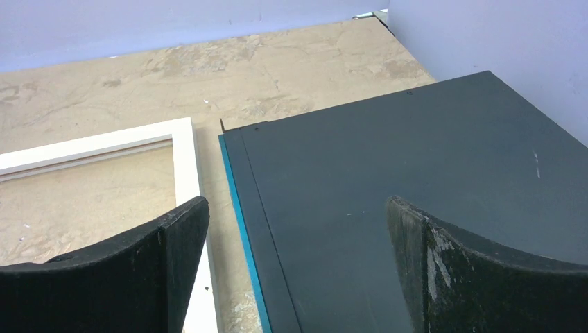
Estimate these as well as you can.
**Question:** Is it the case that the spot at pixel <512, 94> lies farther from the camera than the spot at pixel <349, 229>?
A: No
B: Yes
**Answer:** B: Yes

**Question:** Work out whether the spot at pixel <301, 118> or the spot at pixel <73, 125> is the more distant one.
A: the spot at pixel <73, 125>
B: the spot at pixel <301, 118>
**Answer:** A: the spot at pixel <73, 125>

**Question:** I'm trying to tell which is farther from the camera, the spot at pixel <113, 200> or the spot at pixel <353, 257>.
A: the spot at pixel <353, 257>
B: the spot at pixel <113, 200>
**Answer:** B: the spot at pixel <113, 200>

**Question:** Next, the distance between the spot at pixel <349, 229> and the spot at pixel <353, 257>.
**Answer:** 2 cm.

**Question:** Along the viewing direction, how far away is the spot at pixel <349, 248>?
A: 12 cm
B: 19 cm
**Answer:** B: 19 cm

